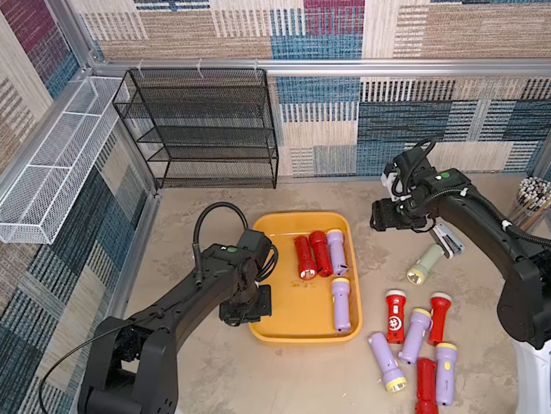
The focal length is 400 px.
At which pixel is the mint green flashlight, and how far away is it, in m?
(416, 275), 0.980 m
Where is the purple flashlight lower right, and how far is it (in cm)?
(446, 353), 85.5 cm
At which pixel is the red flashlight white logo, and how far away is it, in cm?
(395, 300), 93.6 cm
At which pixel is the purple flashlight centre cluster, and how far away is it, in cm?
(419, 322), 90.0 cm
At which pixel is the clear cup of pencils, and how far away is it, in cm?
(536, 195), 92.8 cm
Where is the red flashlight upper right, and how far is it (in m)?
(439, 304), 0.926 m
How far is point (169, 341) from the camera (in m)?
0.45
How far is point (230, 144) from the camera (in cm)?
115.9
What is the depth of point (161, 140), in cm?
111.0
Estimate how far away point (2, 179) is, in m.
0.69
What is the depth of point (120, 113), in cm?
89.4
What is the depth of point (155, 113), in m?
1.07
